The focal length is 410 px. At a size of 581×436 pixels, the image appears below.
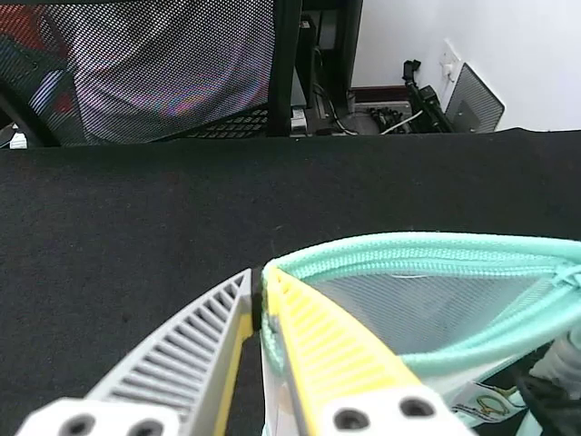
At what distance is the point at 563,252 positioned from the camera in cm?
14.5

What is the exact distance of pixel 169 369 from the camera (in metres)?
0.09

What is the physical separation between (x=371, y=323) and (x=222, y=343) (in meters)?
0.08

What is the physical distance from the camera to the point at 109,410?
75 millimetres

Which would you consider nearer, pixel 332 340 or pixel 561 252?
pixel 332 340

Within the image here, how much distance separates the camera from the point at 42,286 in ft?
1.15

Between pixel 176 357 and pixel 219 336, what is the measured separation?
12 millimetres

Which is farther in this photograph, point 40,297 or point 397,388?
point 40,297

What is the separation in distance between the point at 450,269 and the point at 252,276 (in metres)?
0.07

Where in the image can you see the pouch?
(427,301)

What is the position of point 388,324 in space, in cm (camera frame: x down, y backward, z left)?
(4.3, -16.5, -4.0)

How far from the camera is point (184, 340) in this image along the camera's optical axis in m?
0.10

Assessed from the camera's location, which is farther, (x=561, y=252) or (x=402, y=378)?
(x=561, y=252)

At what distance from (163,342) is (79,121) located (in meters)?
0.59

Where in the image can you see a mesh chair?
[137, 74]

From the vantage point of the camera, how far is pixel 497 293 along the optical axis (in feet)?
0.51

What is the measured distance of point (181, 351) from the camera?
0.322ft

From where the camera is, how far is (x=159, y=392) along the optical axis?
0.09 meters

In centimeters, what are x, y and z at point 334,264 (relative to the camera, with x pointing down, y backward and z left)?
(1.7, -14.7, -1.7)
